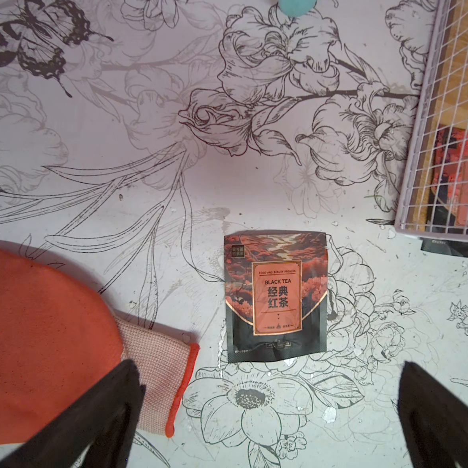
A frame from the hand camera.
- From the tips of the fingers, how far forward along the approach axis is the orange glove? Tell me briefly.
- 2.4 inches from the fingertips.
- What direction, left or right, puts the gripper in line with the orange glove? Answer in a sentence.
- It's left for the orange glove.
